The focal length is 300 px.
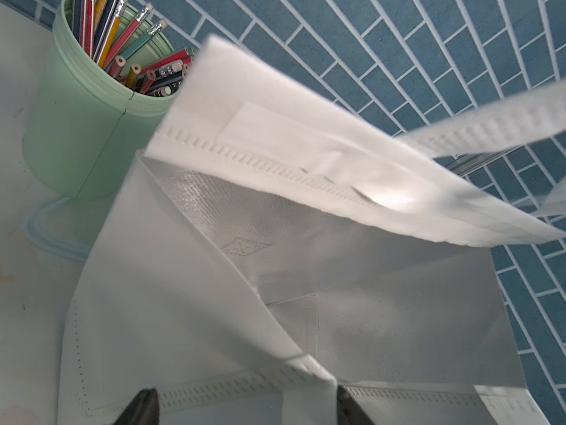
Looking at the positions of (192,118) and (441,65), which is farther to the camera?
(441,65)

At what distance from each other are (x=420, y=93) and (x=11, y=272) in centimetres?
70.9

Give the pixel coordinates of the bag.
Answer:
(194, 307)

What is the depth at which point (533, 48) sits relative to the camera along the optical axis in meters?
0.617

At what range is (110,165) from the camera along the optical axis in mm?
276

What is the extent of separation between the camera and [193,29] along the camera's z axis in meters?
0.440

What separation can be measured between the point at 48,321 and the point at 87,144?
0.152 meters

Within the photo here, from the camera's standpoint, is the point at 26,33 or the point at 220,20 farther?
the point at 220,20

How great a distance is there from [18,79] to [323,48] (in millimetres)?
436

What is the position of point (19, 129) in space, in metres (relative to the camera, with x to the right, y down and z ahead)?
(-0.284, -0.084, 0.284)

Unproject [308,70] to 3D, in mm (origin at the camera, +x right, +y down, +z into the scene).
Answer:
(40, -232, 543)

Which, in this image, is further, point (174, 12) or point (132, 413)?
point (174, 12)

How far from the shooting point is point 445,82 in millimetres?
636

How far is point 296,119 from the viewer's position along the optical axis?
0.072 m

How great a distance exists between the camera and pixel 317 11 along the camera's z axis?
46.8 centimetres

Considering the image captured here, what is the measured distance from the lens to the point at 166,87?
0.247 meters

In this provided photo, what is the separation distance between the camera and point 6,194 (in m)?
0.250

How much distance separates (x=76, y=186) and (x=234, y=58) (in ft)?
1.002
